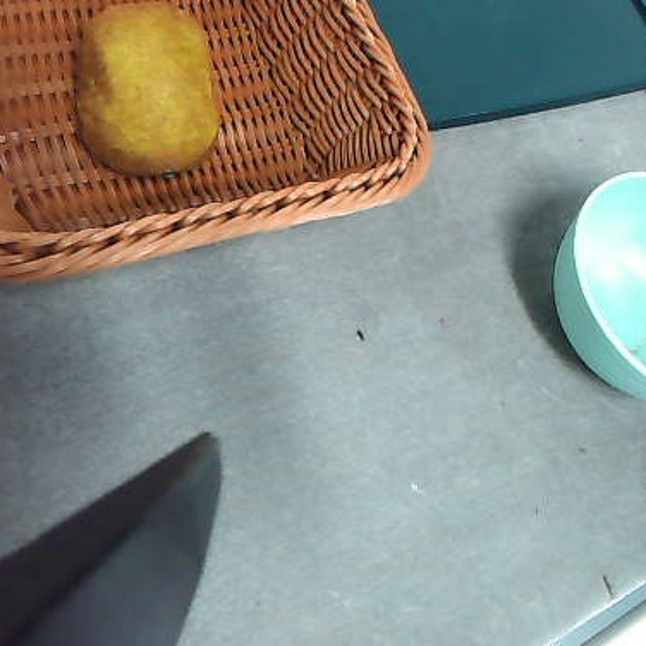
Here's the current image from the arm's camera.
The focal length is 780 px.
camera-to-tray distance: 0.49 m
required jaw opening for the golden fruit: 0.05 m
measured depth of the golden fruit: 0.30 m
